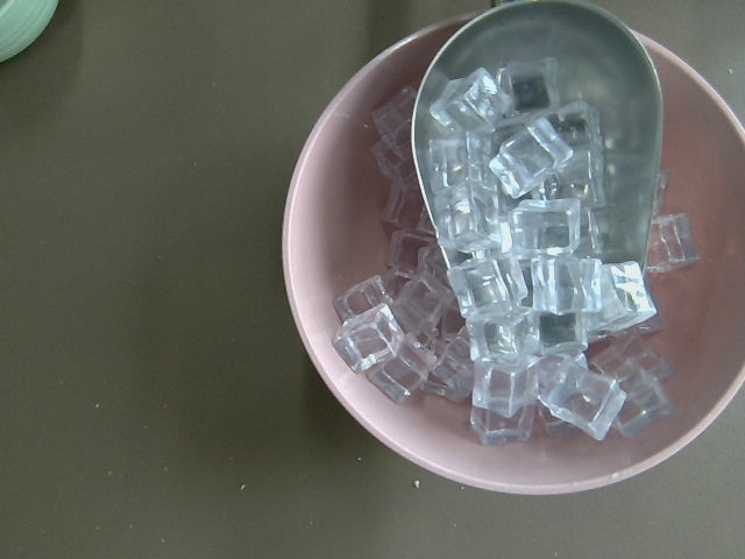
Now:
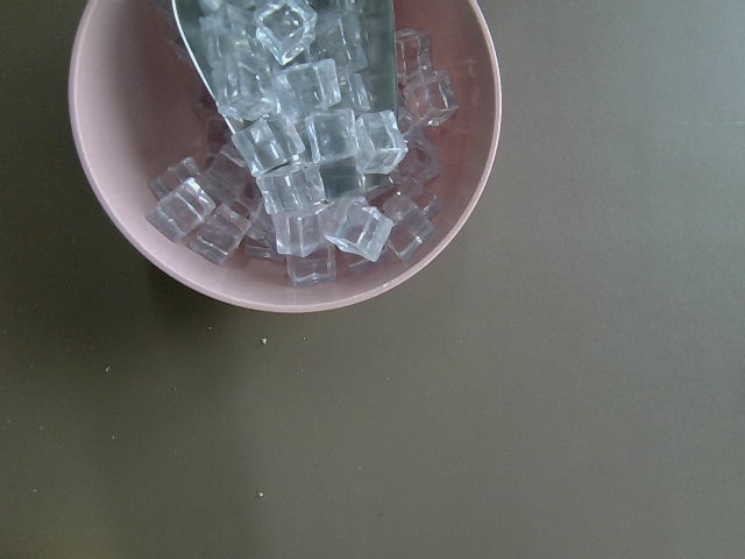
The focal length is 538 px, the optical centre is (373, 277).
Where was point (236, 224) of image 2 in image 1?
[423, 359]
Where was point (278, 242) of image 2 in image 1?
[476, 394]
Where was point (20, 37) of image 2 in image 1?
[218, 130]
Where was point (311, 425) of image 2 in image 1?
out of view
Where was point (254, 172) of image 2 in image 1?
[464, 313]
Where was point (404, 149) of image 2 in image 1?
[652, 310]
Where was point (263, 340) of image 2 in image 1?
[415, 483]
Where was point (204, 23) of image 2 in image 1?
[432, 146]
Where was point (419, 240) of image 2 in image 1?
[646, 415]
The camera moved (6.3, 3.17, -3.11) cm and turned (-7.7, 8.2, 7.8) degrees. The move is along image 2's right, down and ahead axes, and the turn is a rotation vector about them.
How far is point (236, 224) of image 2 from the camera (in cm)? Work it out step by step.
In image 1: (423, 359)
Lens distortion: small
Corrected for the turn = (423, 359) rotated by (7.7, -8.2, -7.8) degrees = (351, 284)
Parallax in x = 351 - 236 = 115 px
Pixels from centre = 351 - 373 = -22 px
Depth = (focal length × move right - pixels from centre × move ahead) / parallax = (538 × 6.3 - (-22) × (-3.11)) / 115 = (3389.4 - 68.42) / 115 = 3320.98 / 115 = 28.9 cm
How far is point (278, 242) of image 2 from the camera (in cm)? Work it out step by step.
In image 1: (476, 394)
Lens distortion: small
Corrected for the turn = (476, 394) rotated by (7.7, -8.2, -7.8) degrees = (406, 309)
Parallax in x = 406 - 278 = 128 px
Pixels from centre = 406 - 373 = 33 px
Depth = (focal length × move right - pixels from centre × move ahead) / parallax = (538 × 6.3 - 33 × (-3.11)) / 128 = (3389.4 - (-102.63)) / 128 = 3492.03 / 128 = 27.3 cm
